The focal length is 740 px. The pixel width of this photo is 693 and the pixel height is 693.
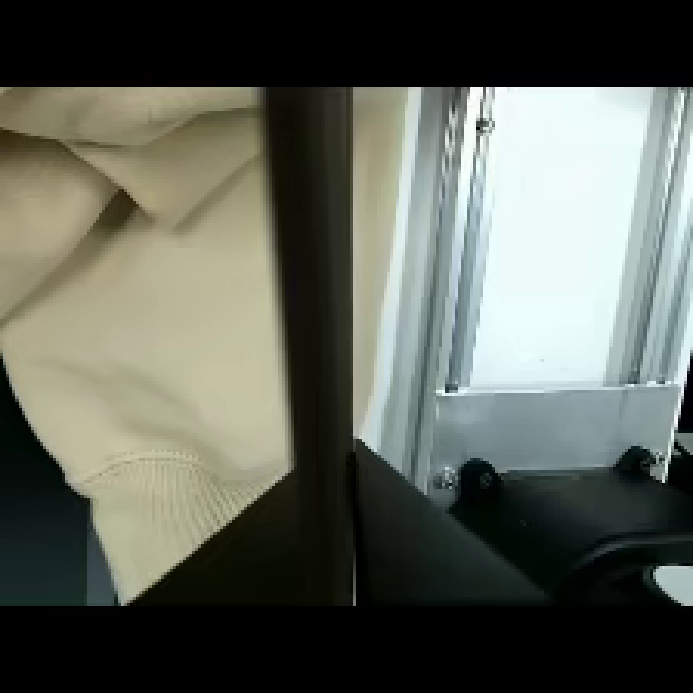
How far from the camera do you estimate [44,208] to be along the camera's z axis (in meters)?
0.246

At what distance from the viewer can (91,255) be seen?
0.883ft

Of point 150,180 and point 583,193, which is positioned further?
point 583,193

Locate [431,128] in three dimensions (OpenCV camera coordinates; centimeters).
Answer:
(4.6, -9.8, 31.8)

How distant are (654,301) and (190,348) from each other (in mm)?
246

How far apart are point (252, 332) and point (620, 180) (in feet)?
0.672

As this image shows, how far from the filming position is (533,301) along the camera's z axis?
14.26 inches

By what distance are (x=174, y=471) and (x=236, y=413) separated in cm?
3.2

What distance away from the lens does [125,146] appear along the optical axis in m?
0.237

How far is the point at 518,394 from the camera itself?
0.367m

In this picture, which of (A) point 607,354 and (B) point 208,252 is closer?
(B) point 208,252

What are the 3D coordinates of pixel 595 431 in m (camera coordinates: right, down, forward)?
(0.142, 0.038, 0.389)

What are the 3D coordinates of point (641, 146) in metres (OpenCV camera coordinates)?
(0.157, -0.105, 0.367)

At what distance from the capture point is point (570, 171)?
35.4 cm

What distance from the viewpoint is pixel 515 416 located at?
36.8cm

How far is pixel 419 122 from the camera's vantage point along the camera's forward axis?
0.314 meters

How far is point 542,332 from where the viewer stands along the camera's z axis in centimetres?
36.9

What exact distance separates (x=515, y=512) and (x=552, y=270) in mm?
118

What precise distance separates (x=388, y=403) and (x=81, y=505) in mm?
140

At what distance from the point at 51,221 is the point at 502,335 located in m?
0.212
